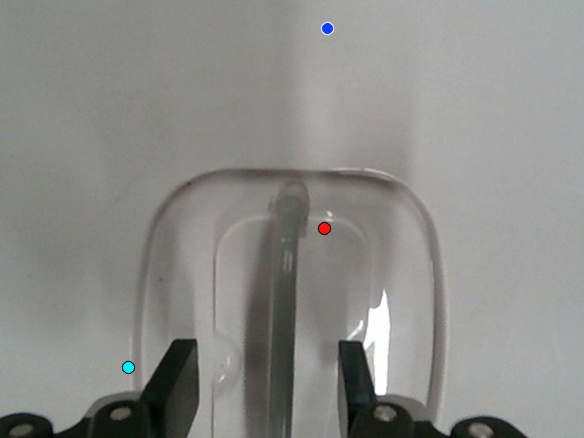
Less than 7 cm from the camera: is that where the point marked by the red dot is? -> No
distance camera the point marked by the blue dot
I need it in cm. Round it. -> 15
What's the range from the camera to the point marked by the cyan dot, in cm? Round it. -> 17
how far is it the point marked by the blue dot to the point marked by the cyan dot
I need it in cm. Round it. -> 12
